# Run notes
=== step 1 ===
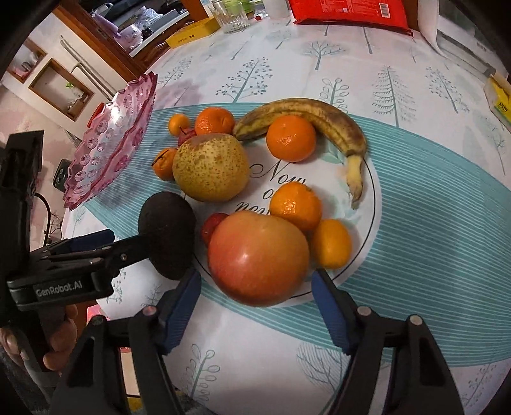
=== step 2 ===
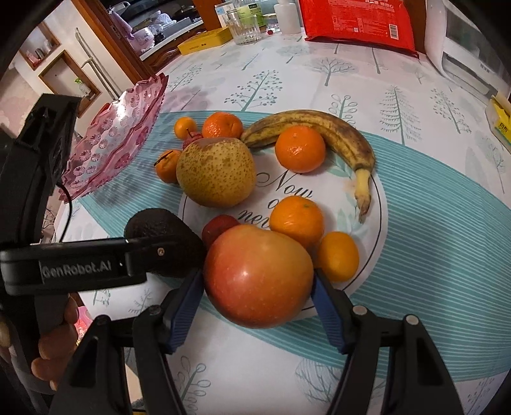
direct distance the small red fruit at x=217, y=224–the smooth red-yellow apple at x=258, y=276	7 cm.
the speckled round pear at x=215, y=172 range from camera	14 cm.
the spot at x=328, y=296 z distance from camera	8 cm.
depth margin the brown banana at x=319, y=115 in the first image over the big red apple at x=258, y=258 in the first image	6 cm.
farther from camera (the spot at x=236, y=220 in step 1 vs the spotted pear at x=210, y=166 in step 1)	The spotted pear at x=210, y=166 in step 1.
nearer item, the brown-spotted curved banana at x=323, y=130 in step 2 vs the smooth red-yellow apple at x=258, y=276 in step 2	The smooth red-yellow apple.
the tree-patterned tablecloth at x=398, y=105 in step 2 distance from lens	18 cm.
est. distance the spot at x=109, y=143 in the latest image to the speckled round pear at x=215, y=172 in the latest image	35 cm.
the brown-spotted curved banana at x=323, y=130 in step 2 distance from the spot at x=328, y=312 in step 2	15 cm.
